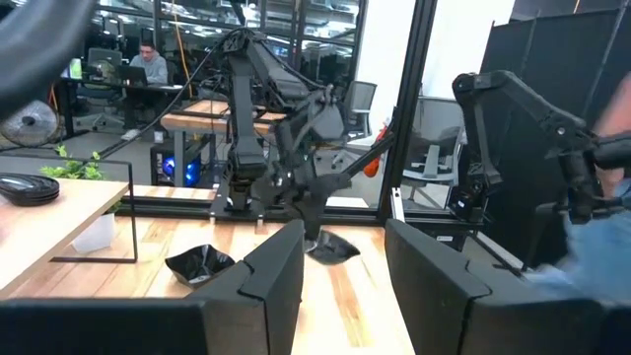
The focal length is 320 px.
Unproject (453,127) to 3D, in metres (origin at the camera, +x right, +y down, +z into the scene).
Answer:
(0.977, -0.384, 2.298)

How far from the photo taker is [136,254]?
22.33 inches

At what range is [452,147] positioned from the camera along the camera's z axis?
7.662 ft

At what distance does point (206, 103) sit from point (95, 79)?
2.41m

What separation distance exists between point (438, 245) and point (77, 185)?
547 millimetres

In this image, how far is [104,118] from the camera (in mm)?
4014

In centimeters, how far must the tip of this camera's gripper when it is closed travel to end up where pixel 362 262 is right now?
55.2

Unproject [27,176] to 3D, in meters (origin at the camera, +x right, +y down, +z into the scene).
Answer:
(-0.397, -0.007, 0.432)

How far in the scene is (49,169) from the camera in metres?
0.51

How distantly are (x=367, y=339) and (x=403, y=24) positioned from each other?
394.7 cm

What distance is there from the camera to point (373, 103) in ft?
12.60

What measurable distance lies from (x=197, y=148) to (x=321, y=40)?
6.683 feet

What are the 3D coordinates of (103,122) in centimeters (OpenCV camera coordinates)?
(-272.8, -74.0, 402.9)

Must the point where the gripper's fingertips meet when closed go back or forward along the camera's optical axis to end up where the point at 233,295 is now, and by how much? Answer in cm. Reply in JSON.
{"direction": "back", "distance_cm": 5.1}

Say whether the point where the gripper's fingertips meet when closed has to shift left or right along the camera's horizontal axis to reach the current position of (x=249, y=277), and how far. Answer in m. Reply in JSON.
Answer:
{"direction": "left", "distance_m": 0.024}

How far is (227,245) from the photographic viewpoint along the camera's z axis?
25.52 inches

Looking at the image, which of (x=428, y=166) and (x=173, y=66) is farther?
(x=173, y=66)

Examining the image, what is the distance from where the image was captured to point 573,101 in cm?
184.5

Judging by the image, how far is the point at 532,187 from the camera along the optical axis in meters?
2.10

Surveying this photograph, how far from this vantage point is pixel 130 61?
381.9 centimetres

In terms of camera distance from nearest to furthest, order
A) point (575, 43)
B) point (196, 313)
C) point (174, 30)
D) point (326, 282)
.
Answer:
point (196, 313) → point (326, 282) → point (575, 43) → point (174, 30)

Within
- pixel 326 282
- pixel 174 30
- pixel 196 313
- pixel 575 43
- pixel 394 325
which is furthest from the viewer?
pixel 174 30

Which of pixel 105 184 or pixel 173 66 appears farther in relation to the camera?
pixel 173 66

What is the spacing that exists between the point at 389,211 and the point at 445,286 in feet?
2.38

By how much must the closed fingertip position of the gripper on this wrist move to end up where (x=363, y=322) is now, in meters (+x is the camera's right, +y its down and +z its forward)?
(0.059, 0.195, 0.371)

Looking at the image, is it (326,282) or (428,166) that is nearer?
(326,282)

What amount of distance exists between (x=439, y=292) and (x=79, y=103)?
5044 millimetres
